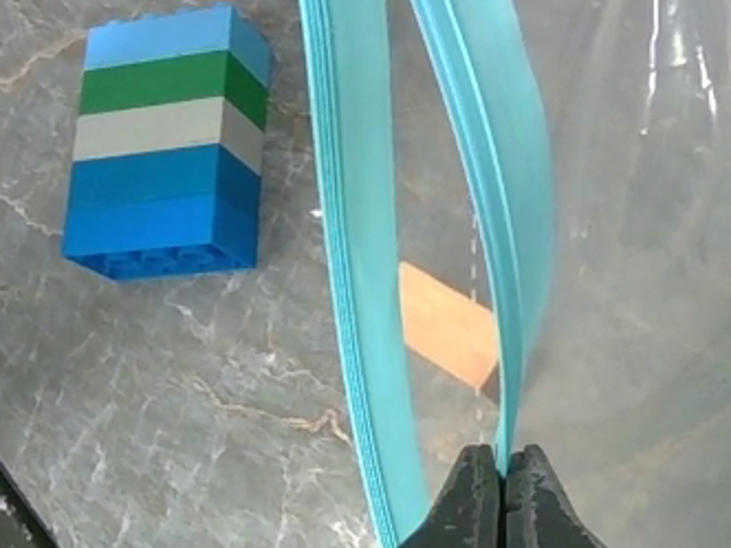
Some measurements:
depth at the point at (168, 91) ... 0.382 metres
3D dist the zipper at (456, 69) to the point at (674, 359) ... 0.221 metres
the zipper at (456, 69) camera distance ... 0.112 metres
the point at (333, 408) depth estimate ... 0.350 metres
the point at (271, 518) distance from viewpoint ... 0.347 metres
